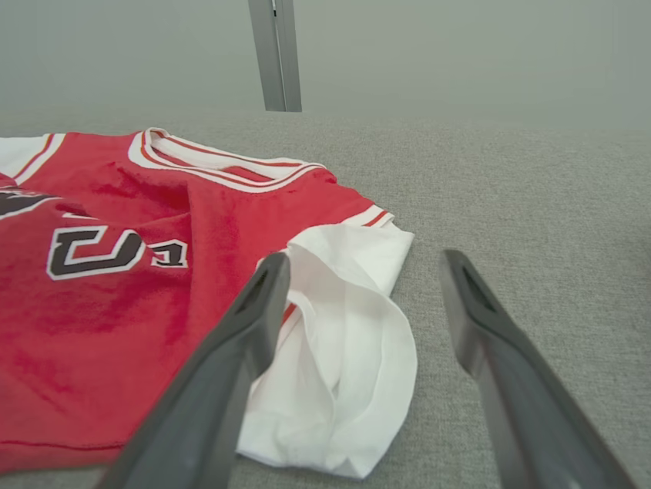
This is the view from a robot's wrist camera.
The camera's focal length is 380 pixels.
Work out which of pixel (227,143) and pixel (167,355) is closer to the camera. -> Pixel (167,355)
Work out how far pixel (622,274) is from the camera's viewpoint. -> 204 millimeters
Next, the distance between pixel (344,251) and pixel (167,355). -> 94 millimeters
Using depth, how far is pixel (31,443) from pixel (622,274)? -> 291 millimeters
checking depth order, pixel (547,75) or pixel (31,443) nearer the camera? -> Pixel (31,443)
